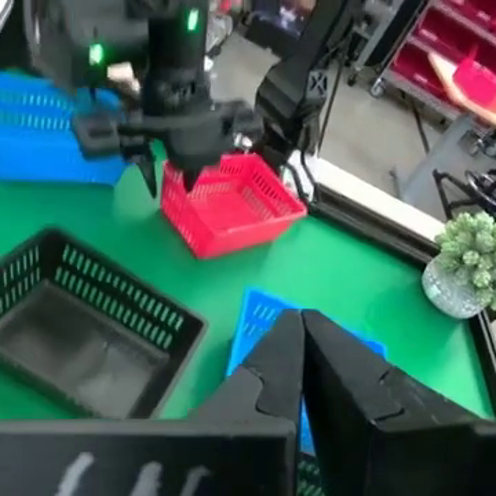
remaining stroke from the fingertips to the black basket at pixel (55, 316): 22.4 centimeters
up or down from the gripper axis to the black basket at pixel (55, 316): down
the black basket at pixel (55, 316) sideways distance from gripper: left: 17.3 centimeters
